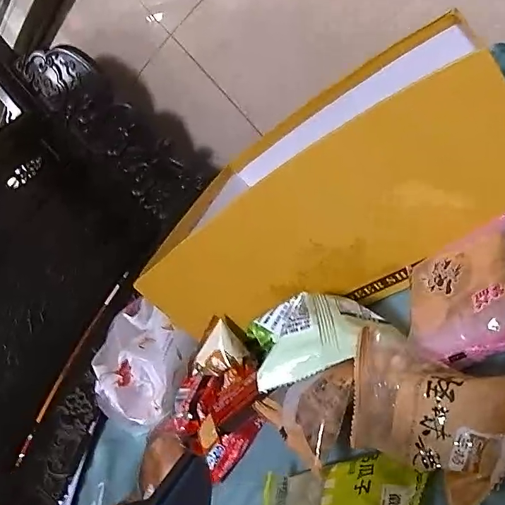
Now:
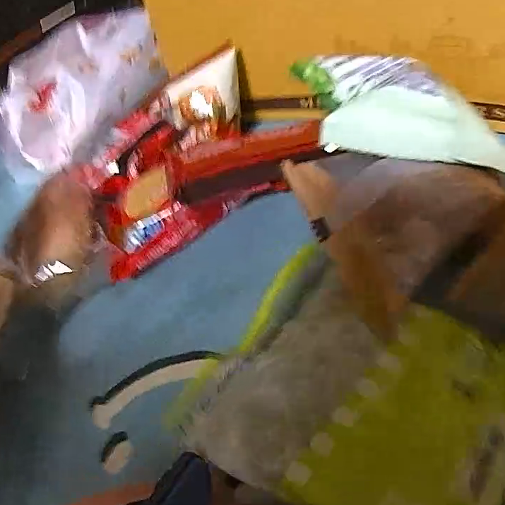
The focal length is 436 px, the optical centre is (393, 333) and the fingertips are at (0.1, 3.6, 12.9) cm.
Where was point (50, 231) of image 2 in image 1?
[163, 466]
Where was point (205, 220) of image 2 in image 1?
[248, 436]
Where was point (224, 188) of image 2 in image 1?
[245, 418]
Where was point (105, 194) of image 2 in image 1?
[189, 434]
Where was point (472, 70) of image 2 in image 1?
[355, 263]
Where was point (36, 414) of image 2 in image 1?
out of view
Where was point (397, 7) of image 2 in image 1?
[285, 255]
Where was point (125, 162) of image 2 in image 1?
[194, 409]
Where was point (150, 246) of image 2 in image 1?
[222, 462]
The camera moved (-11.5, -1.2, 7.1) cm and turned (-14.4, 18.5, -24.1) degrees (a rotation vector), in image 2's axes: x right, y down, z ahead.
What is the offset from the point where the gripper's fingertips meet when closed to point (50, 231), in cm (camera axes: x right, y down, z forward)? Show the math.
Same point in image 1: (163, 466)
Lens distortion: too large to triangulate
Depth ≈ 15.0 cm
Right of the camera ≈ -15.8 cm
Down from the camera ≈ -4.7 cm
Offset = (right, down, depth) - fingertips = (-15.8, -4.7, 15.0) - (0.1, 3.6, 12.9) = (-15.9, -8.3, 2.1) cm
If I closed now, would that point be between the fingertips? no
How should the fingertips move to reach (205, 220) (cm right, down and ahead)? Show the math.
Same point in image 1: (248, 436)
Lens distortion: significant, but it mostly cancels in the depth
Without the rotation = (248, 436) rotated by (14.4, -18.5, 24.1) degrees = (59, 222)
Disparity in x = 59 - 205 = -146 px
Pixels from centre = 59 - 393 = -334 px
Depth = (focal length · move right - pixels from centre · move ahead) / disparity = (436 · (-11.5) - (-334) · 7.1) / (-146) = (-5014 - (-2371.4)) / (-146) = -2642.6 / (-146) = 18.1 cm
Right of the camera ≈ -8.6 cm
Down from the camera ≈ -5.2 cm
Offset = (right, down, depth) - fingertips = (-8.6, -5.2, 18.1) - (0.1, 3.6, 12.9) = (-8.7, -8.8, 5.2) cm
If I closed now, would that point be between the fingertips? no
